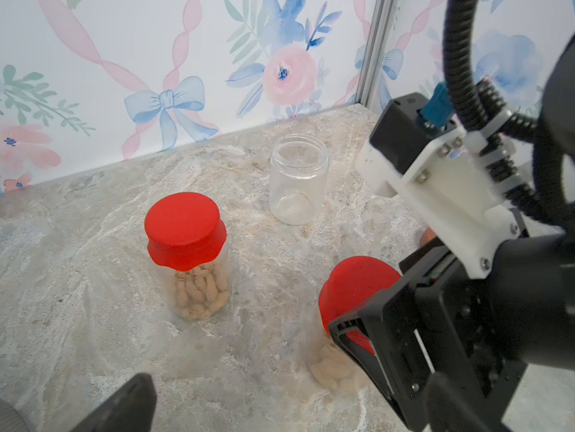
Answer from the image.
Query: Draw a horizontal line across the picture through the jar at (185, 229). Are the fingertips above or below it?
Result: below
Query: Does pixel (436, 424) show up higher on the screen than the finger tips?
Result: no
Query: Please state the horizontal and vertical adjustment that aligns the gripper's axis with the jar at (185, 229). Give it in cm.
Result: 9.1 to the left / 2.7 down
